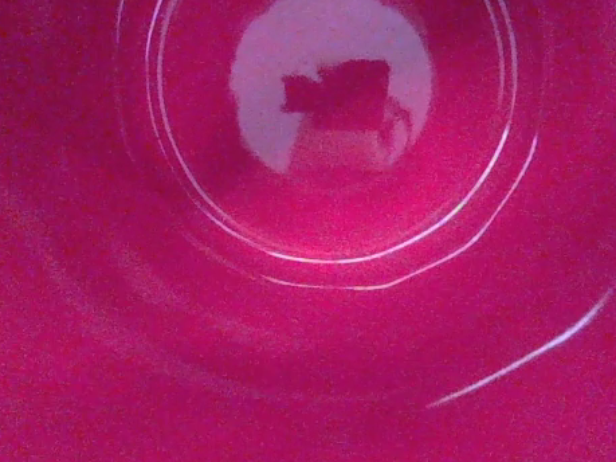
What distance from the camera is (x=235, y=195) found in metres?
0.090

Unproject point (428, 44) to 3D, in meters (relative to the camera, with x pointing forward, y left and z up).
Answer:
(0.086, -0.020, 0.030)

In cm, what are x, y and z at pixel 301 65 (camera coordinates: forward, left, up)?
(8.8, 0.1, 2.7)

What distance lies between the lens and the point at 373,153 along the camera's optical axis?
8.9 cm

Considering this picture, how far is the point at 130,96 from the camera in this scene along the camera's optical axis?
0.283 feet

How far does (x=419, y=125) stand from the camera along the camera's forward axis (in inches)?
3.44

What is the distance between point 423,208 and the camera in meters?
0.086

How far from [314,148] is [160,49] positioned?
3.0cm

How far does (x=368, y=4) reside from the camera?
8.6 centimetres

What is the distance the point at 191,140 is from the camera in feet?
0.293

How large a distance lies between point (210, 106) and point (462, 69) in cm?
4.2

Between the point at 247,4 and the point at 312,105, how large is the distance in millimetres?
19

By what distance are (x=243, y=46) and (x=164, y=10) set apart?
0.014 meters

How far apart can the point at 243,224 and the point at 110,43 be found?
3.5cm

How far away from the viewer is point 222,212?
8.9cm

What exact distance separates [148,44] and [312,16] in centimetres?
2.7

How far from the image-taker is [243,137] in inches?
3.55

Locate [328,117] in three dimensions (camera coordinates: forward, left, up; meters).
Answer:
(0.089, -0.003, 0.019)
